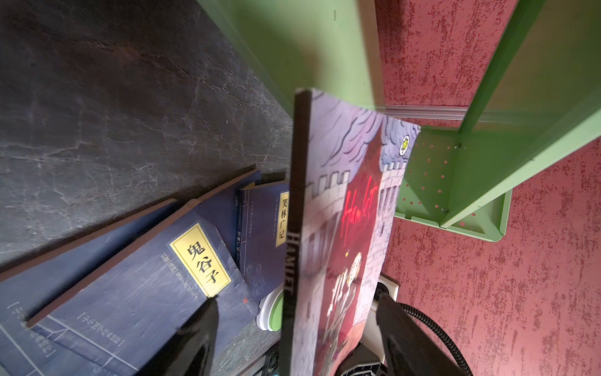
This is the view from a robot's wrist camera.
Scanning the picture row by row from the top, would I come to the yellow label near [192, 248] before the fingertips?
yes

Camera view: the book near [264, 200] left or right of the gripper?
left

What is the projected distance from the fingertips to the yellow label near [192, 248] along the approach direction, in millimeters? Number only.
102

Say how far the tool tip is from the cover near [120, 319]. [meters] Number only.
0.177

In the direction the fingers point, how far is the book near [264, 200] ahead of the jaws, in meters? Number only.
0.210

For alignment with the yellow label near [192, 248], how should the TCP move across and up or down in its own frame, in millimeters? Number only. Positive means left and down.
106, 61

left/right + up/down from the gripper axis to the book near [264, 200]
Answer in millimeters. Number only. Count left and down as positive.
51, 71

